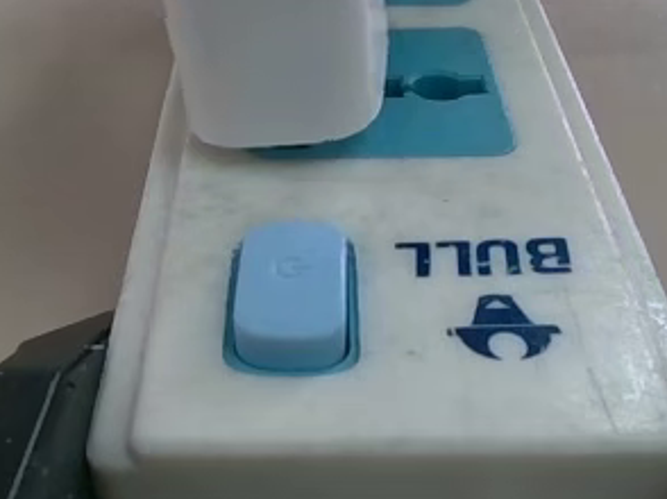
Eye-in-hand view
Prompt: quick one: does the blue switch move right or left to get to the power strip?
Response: right

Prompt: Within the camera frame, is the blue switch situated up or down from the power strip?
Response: up

